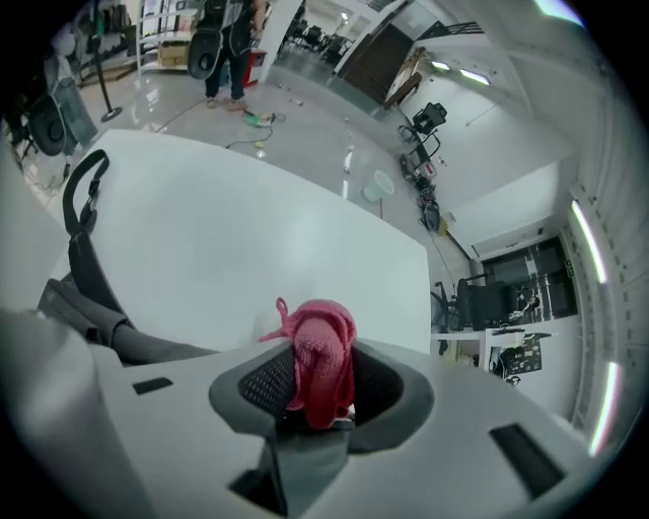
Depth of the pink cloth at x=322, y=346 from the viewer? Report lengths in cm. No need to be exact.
Around 7 centimeters
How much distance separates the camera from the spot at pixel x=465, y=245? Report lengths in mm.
Around 2778 millimeters
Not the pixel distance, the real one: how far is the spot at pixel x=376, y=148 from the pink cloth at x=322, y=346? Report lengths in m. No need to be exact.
Around 2.98 meters
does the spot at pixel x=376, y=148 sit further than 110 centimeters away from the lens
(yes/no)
Yes
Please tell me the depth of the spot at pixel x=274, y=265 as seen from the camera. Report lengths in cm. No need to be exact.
Around 19 centimeters
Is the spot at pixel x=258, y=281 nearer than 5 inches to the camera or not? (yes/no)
No
